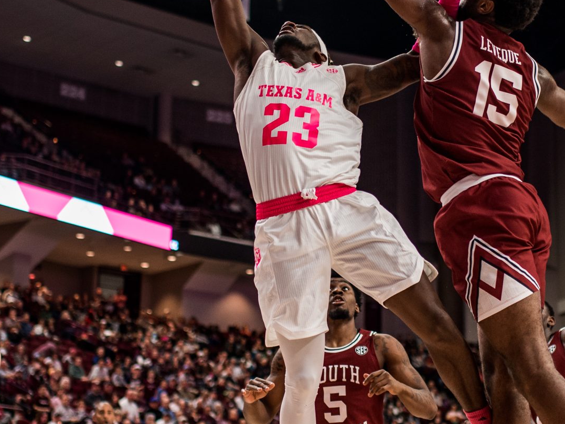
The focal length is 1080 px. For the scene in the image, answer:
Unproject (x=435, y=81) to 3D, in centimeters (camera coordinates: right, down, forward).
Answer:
(68, -58, 472)

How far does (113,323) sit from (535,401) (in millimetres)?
23762

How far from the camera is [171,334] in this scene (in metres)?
28.2

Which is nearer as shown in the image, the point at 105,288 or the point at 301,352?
the point at 301,352

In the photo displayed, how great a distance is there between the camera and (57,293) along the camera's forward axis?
106ft

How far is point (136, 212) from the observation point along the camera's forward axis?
30.7 metres

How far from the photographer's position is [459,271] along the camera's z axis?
15.1 ft

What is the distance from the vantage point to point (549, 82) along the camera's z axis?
507cm

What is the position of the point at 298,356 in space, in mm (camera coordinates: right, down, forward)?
(75, 646, 4825)

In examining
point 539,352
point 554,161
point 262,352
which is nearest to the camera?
point 539,352

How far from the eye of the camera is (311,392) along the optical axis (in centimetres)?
489

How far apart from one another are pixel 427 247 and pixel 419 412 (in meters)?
27.3

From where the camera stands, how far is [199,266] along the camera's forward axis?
3304 cm

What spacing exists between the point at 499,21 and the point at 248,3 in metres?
25.3

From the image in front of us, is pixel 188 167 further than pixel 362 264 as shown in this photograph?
Yes

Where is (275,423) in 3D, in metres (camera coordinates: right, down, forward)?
(-0.13, 4.20, 21.50)

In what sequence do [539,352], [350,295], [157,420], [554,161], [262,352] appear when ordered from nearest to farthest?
[539,352], [350,295], [157,420], [262,352], [554,161]

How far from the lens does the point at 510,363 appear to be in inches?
175

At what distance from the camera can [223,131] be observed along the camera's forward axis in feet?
120

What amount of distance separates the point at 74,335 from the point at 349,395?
1971 centimetres

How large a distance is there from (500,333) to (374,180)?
2924 centimetres

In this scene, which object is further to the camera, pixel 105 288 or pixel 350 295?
pixel 105 288

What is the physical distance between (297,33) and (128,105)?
3074cm
